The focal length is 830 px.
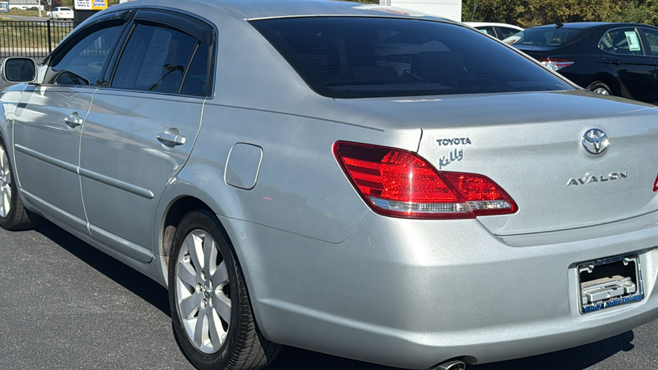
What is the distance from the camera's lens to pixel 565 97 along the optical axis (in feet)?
10.6

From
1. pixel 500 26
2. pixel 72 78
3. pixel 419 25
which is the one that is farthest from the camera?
pixel 500 26

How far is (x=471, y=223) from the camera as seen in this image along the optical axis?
8.77 ft

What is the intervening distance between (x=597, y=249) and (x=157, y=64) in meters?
2.20

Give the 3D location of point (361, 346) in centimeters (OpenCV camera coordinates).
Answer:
(11, 54, 280)

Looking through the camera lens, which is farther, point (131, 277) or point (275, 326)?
point (131, 277)

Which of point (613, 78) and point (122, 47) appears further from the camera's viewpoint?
point (613, 78)

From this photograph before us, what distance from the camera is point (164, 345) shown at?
3.79 meters

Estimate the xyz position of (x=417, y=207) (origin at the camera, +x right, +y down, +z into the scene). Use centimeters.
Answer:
(28, 7, 262)

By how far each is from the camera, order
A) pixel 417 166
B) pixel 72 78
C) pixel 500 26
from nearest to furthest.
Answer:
pixel 417 166 → pixel 72 78 → pixel 500 26

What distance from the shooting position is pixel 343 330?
2.82 m

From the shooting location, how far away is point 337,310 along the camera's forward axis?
9.18 ft

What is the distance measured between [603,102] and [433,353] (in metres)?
1.26

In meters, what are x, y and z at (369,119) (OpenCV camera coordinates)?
(0.14, -0.22, 2.76)

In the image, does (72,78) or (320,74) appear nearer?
(320,74)

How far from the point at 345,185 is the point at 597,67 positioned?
10.3 m

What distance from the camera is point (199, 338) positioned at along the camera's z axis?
3488mm

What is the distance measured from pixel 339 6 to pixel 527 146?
1.65 meters

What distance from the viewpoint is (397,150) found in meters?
2.64

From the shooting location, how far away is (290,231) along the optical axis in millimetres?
2860

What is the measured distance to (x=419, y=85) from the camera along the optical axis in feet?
10.8

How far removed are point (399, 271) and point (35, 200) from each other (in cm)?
314

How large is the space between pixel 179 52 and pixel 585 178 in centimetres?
193
